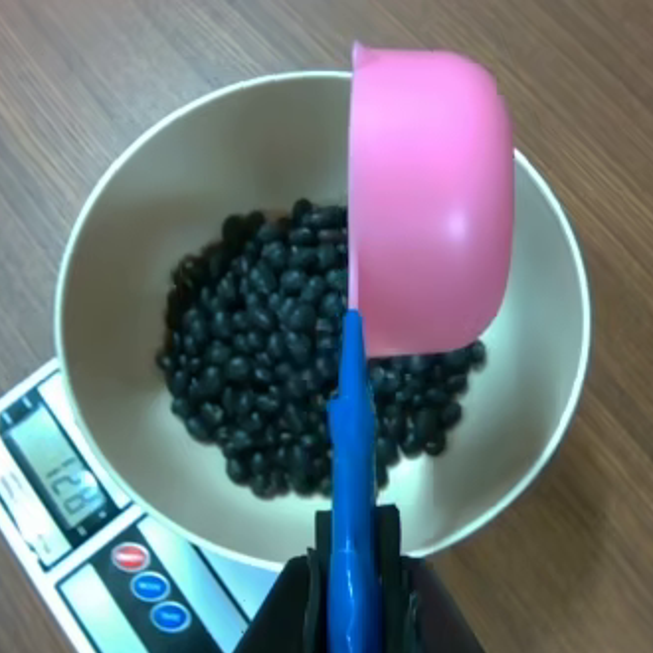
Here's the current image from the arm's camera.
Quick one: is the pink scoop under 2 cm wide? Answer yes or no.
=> No
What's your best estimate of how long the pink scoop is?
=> Around 6.7 cm long.
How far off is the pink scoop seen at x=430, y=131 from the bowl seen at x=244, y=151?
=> Looks like 12.9 cm.
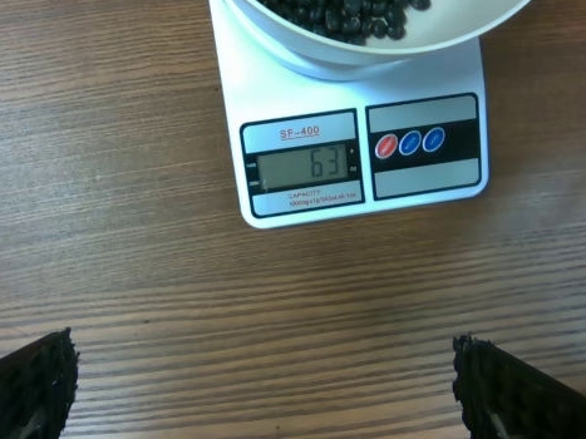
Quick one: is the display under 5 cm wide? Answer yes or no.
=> Yes
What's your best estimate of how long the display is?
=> Around 5.1 cm long.
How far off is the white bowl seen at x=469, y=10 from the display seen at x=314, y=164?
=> Looks like 10.7 cm.
